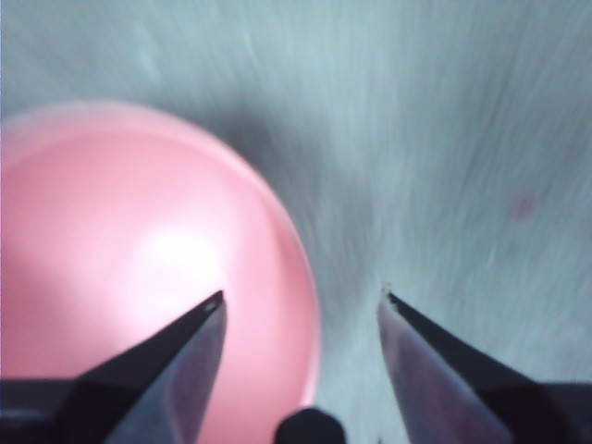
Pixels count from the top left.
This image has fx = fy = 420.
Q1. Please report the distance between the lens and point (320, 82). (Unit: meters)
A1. 0.216 meters

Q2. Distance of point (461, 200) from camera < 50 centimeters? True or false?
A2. true

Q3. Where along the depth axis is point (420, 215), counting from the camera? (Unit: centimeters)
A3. 20.9 centimeters

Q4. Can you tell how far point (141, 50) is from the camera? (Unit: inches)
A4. 8.6 inches

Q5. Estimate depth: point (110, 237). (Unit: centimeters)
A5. 19.2 centimeters

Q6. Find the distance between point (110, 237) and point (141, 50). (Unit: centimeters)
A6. 10.1 centimeters

